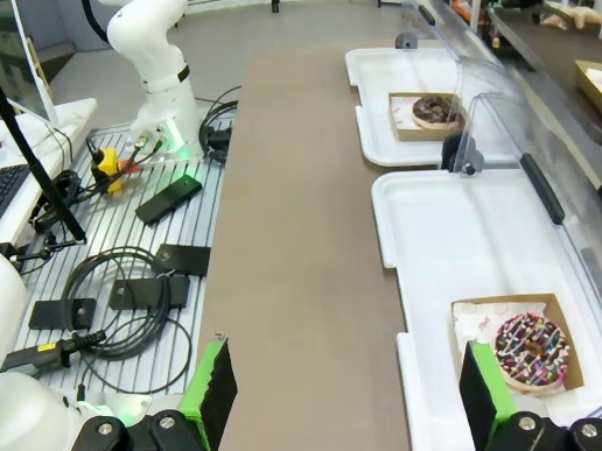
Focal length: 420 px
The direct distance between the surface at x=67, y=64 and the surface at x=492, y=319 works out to 183.0 in.
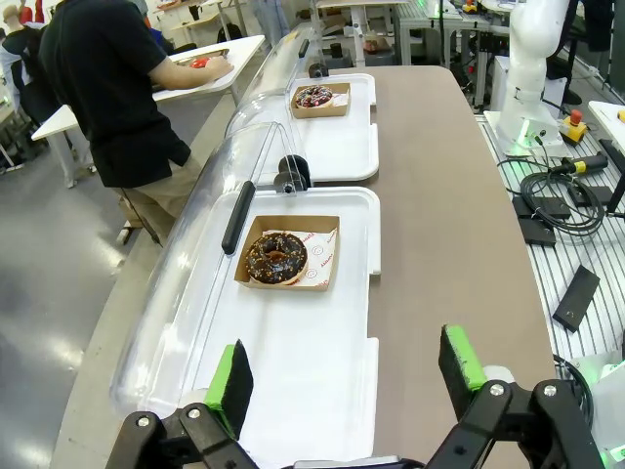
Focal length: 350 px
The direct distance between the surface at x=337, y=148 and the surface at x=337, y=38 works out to 138.1 in.
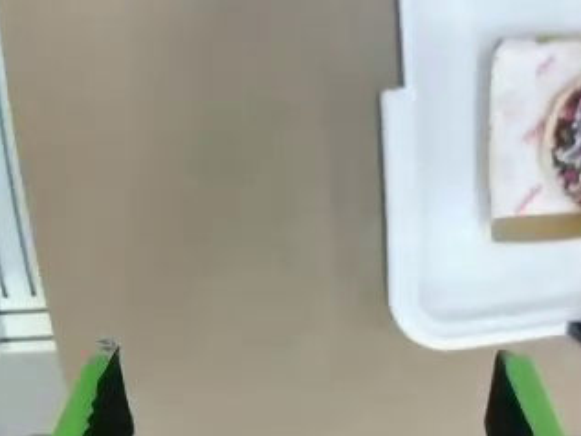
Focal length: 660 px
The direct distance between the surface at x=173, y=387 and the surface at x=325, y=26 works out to 10.7 in.
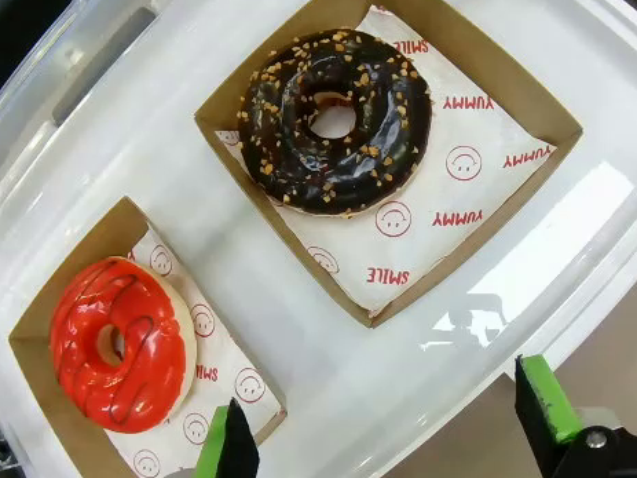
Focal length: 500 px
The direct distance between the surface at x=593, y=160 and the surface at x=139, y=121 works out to 10.1 in.
